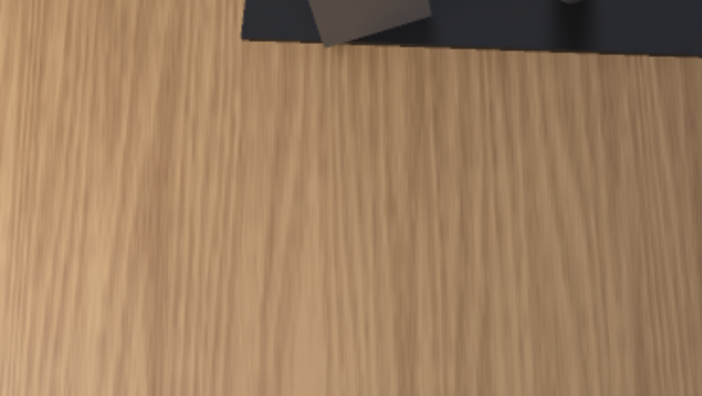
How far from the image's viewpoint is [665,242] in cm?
60.9

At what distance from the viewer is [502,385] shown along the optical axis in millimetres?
598

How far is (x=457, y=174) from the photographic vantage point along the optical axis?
0.630 meters

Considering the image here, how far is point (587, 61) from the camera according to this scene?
25.18 inches
